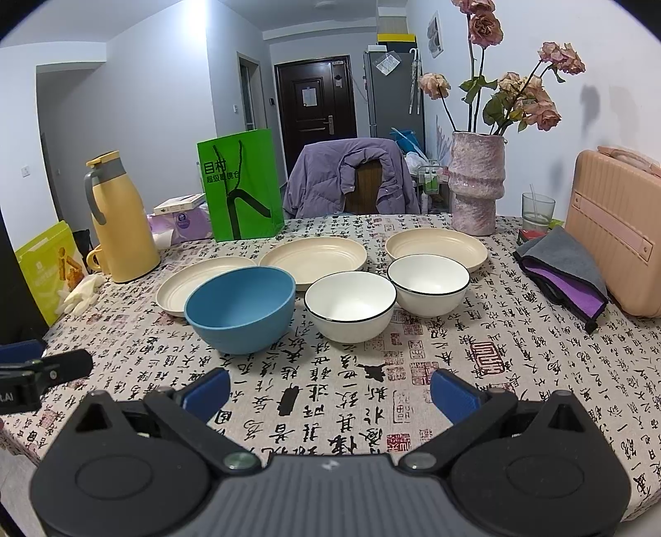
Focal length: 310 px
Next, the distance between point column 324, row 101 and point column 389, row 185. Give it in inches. ~155.0 in
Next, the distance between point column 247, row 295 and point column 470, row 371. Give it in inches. ~12.9 in
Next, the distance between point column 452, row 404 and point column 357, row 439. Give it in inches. ~7.6 in
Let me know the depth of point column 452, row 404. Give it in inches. ~4.2 in
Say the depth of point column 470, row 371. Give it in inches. ~13.0 in
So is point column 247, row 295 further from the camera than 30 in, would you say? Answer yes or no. no
